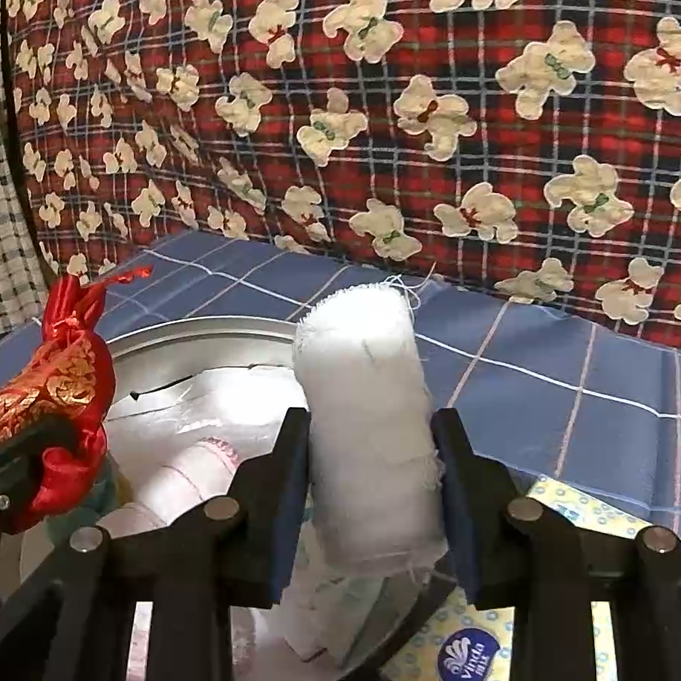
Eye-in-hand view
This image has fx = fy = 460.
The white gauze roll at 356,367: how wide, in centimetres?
roughly 2.8 centimetres
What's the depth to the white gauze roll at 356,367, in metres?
Approximately 0.115 metres.
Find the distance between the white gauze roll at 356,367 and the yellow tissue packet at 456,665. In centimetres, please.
About 12.6 centimetres, straight-line.
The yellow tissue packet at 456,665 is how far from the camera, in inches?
It's 5.1 inches away.
